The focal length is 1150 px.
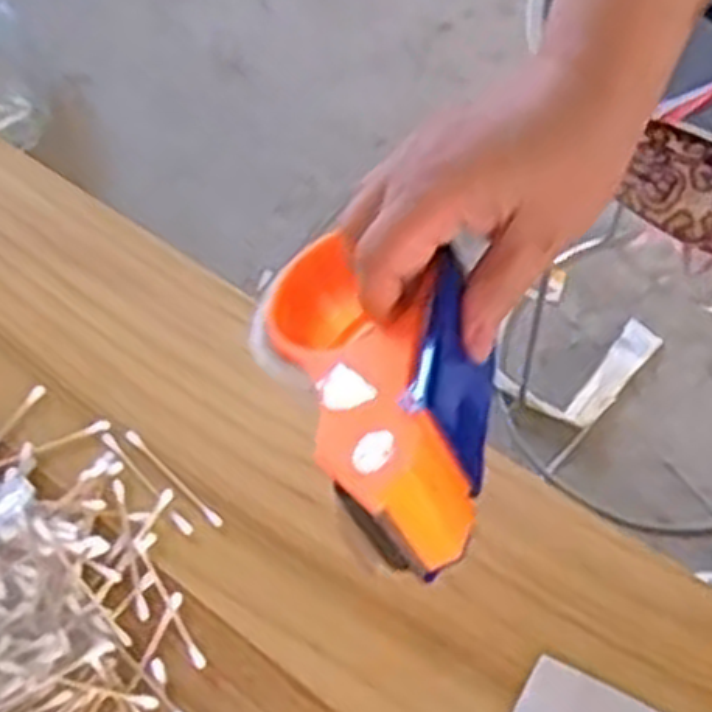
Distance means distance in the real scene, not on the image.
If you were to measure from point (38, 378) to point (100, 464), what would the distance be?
0.070 m

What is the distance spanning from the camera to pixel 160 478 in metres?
0.580

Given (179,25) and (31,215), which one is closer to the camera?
(31,215)

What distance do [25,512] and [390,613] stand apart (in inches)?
7.06

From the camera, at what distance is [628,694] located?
51.9 centimetres

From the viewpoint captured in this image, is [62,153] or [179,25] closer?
[62,153]

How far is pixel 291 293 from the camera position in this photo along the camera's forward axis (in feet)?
1.681

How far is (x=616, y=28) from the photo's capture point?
0.428 metres

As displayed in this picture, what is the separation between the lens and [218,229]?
129.8 cm

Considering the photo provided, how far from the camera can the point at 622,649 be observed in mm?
532

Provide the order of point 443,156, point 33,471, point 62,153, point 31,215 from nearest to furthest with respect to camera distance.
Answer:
1. point 443,156
2. point 33,471
3. point 31,215
4. point 62,153

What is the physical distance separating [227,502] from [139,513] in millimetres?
44

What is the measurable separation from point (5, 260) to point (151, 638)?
258 mm

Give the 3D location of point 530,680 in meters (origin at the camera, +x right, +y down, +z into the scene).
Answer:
(0.079, 0.147, 0.515)

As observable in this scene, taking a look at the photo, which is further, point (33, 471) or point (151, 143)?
point (151, 143)

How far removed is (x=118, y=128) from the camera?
138.8 centimetres

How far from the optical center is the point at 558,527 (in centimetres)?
56.1

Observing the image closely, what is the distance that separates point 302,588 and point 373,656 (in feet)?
0.156

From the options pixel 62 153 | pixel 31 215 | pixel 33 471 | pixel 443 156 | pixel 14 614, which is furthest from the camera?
pixel 62 153

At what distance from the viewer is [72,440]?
1.933ft

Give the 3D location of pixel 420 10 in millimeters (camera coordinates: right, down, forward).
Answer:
(83, -444, 1484)

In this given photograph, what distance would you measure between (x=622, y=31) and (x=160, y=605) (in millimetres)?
325

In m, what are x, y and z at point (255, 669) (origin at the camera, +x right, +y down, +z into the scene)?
(-0.046, 0.144, 0.525)
